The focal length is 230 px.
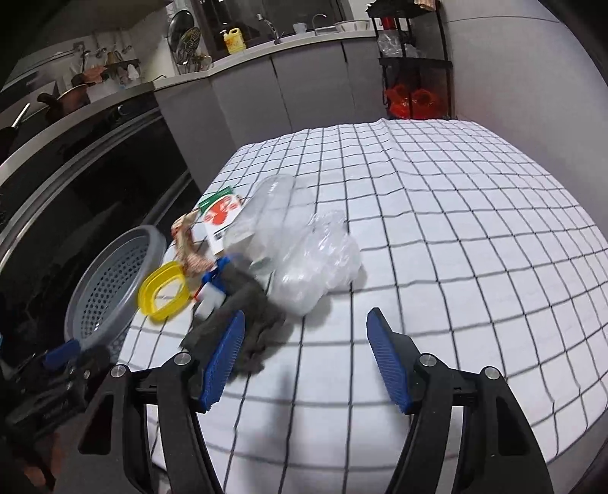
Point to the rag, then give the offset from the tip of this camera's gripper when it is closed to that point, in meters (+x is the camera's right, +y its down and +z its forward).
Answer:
(260, 311), offset (-0.033, 0.000, 0.030)

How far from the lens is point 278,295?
16.4 centimetres

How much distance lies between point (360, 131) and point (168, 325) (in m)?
0.521

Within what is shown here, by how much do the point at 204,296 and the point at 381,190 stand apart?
0.241 metres

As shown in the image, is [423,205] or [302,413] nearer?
[302,413]

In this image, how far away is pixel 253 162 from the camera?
46.5 cm

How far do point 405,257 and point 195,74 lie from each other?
3.928 ft

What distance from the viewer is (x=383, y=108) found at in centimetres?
98.3

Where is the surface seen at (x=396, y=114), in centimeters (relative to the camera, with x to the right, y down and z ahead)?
(39.5, -62.7, 81.5)

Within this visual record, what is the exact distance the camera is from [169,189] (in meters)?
0.691

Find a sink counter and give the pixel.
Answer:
(304,38)

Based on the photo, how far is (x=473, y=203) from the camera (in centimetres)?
23.0

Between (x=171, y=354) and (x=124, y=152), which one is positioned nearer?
(x=171, y=354)

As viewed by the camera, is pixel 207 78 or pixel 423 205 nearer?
pixel 423 205

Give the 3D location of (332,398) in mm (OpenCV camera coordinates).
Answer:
(18, 93, 135)

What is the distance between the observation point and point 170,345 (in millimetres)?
193

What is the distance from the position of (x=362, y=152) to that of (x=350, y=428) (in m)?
0.399

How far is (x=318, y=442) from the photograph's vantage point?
0.115 metres

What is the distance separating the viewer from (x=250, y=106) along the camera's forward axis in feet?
3.378
